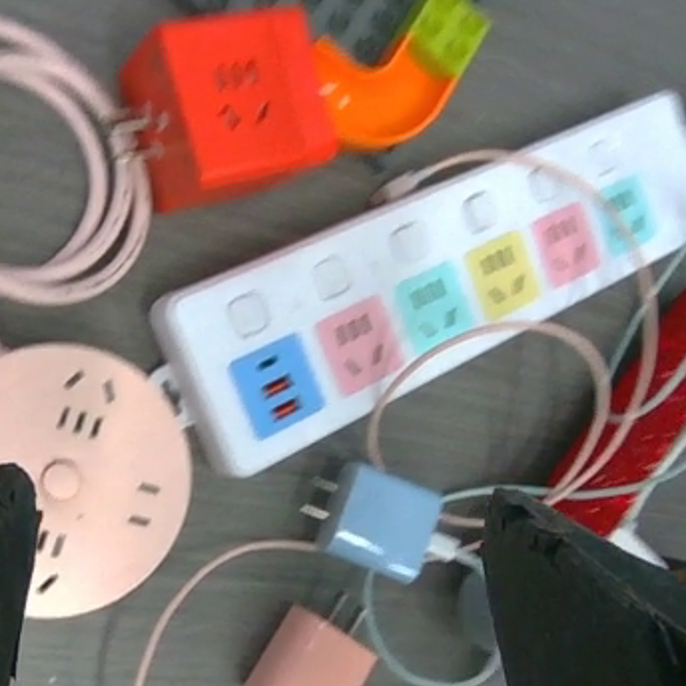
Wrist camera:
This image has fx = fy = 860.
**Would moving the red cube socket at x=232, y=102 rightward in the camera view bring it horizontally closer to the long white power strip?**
yes

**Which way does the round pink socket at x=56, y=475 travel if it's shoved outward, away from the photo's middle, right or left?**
left

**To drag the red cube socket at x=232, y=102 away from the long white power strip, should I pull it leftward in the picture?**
yes

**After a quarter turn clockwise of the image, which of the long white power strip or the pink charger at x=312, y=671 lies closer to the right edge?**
the long white power strip

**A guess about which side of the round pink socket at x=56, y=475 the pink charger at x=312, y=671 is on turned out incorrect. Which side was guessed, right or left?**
left

